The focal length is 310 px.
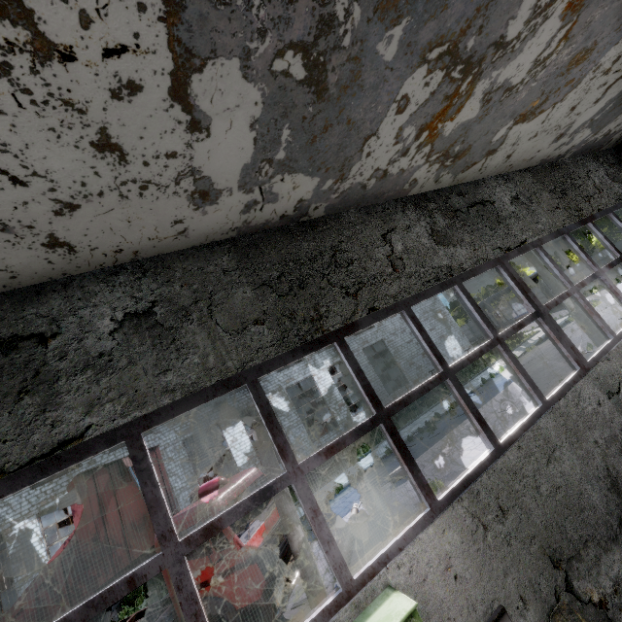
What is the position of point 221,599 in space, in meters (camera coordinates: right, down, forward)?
(-1.99, 6.37, 6.88)

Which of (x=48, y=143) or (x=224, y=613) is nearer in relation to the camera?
(x=48, y=143)

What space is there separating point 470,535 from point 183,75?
5332 millimetres

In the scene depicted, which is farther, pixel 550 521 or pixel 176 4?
pixel 550 521

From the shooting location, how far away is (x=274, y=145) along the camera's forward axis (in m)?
3.32

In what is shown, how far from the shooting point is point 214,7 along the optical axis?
2.06 m

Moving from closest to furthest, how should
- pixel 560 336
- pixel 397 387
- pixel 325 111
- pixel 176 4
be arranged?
pixel 176 4
pixel 325 111
pixel 560 336
pixel 397 387

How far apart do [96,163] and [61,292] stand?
1632 millimetres

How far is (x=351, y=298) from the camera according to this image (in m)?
4.54

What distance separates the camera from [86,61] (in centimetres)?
199

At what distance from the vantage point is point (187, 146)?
9.31 ft

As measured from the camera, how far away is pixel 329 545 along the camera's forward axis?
3.17m

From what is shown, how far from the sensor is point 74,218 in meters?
2.91

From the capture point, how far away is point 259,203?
4.03 metres

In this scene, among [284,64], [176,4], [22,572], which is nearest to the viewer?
[176,4]

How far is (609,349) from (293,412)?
77.6 feet

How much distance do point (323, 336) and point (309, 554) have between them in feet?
21.8

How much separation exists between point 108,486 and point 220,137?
10.2 m

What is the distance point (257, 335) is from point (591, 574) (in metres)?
5.05

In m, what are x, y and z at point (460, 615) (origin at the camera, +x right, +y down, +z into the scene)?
(1.54, 3.15, 3.21)

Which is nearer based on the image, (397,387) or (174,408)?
(174,408)

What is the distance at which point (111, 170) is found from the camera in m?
2.69

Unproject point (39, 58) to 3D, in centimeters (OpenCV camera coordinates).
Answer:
(-163, -152, 187)
